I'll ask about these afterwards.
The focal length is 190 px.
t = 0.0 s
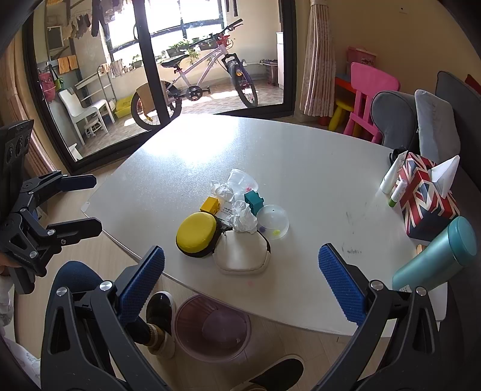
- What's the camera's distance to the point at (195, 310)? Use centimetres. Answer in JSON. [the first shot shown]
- {"value_cm": 49.0}
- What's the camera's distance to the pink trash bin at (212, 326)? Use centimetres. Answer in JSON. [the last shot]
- {"value_cm": 53.3}
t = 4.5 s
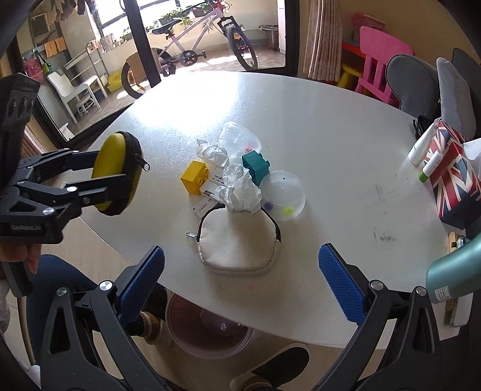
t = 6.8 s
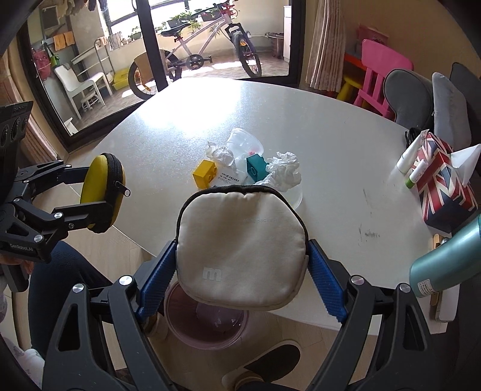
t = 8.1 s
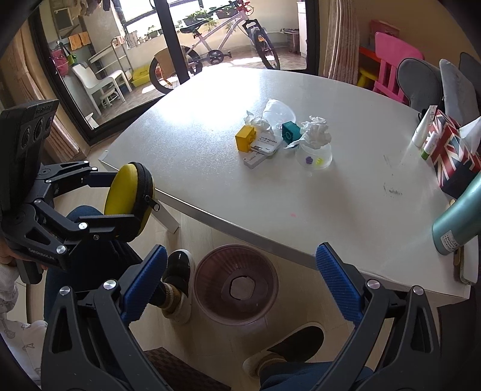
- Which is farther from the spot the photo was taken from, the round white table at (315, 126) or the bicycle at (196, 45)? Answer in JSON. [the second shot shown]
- {"value": "bicycle"}
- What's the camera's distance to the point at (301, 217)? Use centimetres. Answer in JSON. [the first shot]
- {"value_cm": 31.8}
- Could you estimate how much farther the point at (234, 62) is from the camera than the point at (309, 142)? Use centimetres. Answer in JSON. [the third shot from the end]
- {"value_cm": 142.5}
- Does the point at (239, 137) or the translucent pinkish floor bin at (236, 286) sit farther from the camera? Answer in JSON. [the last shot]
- {"value": "translucent pinkish floor bin at (236, 286)"}
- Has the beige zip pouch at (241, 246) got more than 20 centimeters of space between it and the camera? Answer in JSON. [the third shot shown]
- {"value": false}
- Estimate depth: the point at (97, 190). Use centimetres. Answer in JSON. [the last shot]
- {"value_cm": 100.5}
